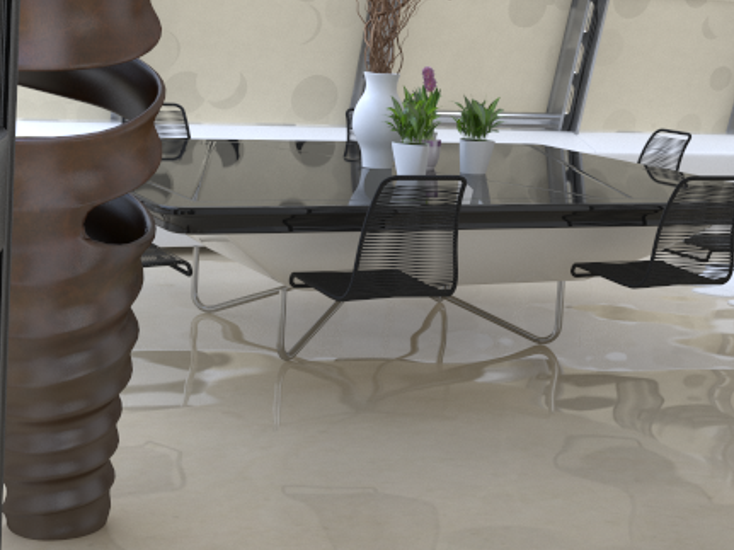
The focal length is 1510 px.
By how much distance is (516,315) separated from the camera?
24.8ft

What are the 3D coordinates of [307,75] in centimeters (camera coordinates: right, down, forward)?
(-37, -124, 940)

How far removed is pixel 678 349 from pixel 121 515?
3284 millimetres

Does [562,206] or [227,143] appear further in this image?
[227,143]

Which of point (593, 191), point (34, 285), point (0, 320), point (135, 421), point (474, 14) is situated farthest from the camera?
point (474, 14)

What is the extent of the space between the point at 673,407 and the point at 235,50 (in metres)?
4.24

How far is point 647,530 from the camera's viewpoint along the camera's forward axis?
4.47m

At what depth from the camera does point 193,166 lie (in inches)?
259

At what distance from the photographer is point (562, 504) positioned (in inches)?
184

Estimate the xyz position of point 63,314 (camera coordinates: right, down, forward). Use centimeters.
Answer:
(-79, 10, 408)

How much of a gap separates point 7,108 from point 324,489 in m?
2.44

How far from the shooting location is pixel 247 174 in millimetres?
6358

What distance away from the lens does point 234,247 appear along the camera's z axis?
6028 millimetres

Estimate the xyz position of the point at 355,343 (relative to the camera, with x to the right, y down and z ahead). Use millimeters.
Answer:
(-49, 298, 6782)

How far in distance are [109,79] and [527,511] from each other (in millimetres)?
1775

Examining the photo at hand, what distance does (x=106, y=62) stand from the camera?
394 centimetres

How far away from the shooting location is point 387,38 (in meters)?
6.81

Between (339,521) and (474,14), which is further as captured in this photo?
(474,14)

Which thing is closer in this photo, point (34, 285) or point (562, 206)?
point (34, 285)

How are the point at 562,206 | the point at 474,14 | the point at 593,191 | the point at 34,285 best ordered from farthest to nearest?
the point at 474,14, the point at 593,191, the point at 562,206, the point at 34,285

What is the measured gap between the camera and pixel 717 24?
10.5 m

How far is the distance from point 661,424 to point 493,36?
15.4ft

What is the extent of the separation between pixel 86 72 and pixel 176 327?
8.88 feet
